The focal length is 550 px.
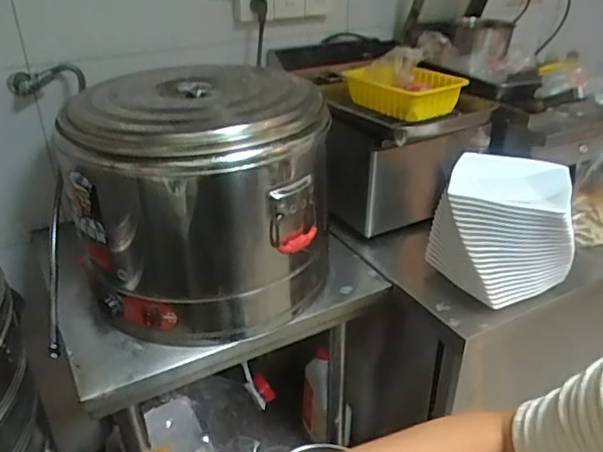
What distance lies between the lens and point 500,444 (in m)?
0.376

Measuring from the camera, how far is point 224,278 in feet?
3.428

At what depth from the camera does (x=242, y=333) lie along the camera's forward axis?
97.1cm

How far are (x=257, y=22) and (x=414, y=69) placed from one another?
1.434 feet

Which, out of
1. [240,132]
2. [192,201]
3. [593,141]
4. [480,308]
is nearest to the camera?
[240,132]

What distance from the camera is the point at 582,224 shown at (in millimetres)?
1277

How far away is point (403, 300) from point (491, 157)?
1.104 feet

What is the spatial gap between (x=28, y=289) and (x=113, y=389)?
691 millimetres

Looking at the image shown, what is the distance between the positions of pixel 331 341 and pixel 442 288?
1.298 feet

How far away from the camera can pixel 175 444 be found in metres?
1.519

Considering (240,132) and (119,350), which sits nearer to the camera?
(240,132)

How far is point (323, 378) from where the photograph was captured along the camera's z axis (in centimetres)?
138.3

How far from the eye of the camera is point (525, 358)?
1.178m

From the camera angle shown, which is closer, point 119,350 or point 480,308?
point 119,350

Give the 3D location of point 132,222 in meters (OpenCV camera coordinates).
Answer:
(-0.300, -0.006, 0.972)

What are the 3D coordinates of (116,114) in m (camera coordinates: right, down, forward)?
(-0.307, -0.186, 0.908)

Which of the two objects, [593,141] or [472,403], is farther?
[593,141]

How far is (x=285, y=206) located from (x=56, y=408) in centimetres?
108.1

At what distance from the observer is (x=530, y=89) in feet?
4.584

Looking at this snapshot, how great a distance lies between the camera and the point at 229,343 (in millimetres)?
958

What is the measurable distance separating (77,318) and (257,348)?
347 mm

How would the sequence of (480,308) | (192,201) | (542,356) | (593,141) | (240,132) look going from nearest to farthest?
(240,132) → (192,201) → (480,308) → (542,356) → (593,141)

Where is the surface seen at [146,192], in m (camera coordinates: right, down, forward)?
(-0.264, -0.057, 0.929)
